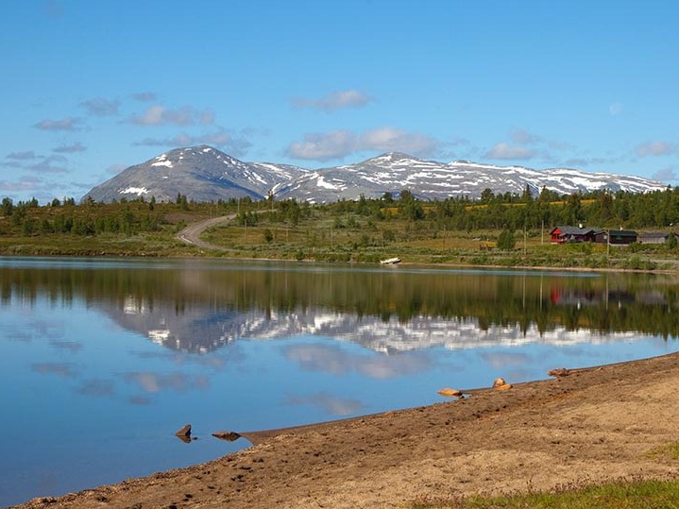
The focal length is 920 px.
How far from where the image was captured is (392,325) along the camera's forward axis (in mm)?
38275

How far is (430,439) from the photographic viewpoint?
1487 cm

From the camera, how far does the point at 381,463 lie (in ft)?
42.9

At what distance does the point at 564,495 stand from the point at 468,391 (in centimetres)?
1190

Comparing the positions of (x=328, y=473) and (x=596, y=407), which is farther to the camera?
(x=596, y=407)

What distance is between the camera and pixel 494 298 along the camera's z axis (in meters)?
55.5

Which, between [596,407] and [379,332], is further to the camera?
[379,332]

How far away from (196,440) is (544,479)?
7.55 metres

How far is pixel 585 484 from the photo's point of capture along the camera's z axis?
10457 mm

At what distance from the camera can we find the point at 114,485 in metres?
12.9

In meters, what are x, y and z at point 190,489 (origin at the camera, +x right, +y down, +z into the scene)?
(-1.99, 3.14, 12.24)

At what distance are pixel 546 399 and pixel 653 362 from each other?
27.6ft

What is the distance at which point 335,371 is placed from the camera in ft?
83.7

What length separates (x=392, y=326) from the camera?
37.9 meters

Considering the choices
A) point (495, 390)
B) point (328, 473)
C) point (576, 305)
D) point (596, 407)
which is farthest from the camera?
point (576, 305)

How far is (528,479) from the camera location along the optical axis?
436 inches

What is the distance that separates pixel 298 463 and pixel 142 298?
3664 cm

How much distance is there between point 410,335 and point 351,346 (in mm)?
4002

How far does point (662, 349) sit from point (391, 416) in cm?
1636

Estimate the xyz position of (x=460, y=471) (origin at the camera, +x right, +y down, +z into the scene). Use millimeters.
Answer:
(1570, 2822, 11825)

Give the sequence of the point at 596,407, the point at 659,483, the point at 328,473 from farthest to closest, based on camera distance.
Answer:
the point at 596,407, the point at 328,473, the point at 659,483

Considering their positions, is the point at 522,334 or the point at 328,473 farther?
the point at 522,334

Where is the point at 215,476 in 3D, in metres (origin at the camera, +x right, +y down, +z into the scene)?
(-1.76, 3.16, 13.04)
